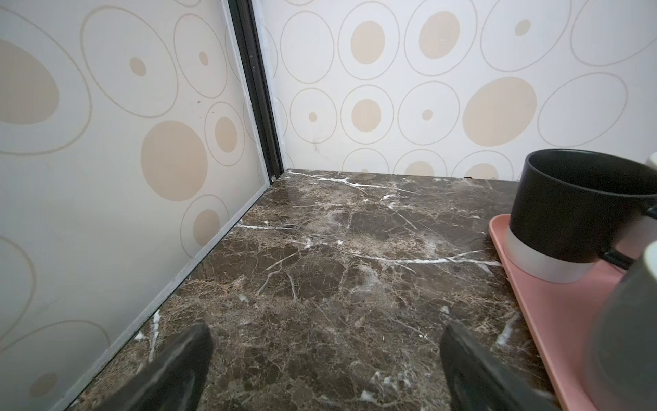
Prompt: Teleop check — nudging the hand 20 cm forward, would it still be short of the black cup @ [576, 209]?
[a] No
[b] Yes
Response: [a] No

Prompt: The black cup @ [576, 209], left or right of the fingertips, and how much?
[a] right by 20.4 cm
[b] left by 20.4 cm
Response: [a] right by 20.4 cm

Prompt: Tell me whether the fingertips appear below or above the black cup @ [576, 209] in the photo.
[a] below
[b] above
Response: [a] below

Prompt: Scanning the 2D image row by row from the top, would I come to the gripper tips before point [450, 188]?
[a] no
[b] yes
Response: [a] no

